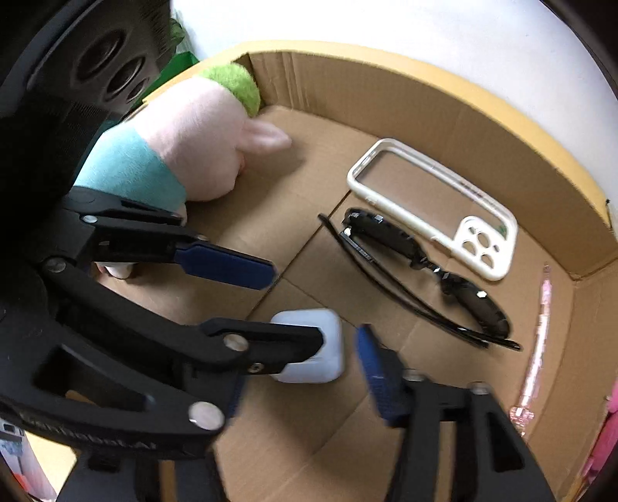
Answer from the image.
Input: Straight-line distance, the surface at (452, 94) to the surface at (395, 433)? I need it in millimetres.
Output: 240 mm
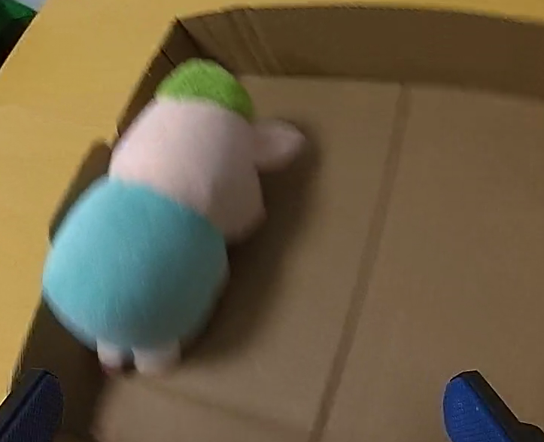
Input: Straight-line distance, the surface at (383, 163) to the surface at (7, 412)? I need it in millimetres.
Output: 280 mm
